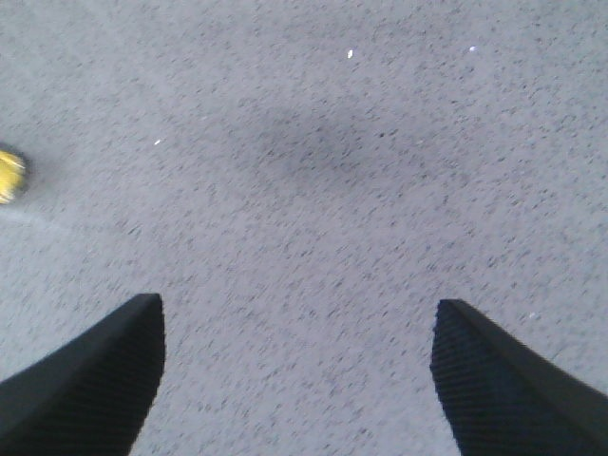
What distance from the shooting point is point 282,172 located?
0.375m

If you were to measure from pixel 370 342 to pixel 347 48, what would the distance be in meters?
0.237

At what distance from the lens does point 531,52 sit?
0.366 metres

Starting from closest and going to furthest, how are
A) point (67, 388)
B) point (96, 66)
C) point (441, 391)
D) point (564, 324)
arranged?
point (67, 388) → point (441, 391) → point (564, 324) → point (96, 66)

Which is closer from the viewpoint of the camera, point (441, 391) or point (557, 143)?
point (441, 391)

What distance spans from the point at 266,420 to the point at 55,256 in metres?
0.218

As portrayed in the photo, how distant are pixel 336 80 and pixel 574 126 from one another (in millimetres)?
182

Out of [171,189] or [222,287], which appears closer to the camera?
[222,287]

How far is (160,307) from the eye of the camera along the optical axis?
0.381 feet

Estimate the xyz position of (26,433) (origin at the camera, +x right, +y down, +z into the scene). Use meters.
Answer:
(-0.038, 0.030, 0.066)

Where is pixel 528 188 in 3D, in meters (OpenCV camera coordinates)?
(0.165, -0.021, 0.342)

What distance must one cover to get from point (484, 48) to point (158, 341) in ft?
1.161

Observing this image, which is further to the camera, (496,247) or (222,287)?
(222,287)

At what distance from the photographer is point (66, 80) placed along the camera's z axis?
0.434 meters

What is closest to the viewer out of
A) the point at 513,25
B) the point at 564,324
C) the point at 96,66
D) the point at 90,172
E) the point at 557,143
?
the point at 564,324

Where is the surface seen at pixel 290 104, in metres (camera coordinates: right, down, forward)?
(-0.009, -0.094, 0.389)

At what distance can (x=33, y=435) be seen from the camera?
67 millimetres

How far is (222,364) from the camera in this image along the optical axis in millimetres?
346

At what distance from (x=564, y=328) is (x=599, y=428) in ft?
0.936

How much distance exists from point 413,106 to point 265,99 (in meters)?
0.122

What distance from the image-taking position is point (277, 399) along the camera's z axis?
334mm

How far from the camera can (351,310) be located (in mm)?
341

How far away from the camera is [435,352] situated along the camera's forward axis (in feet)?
0.399
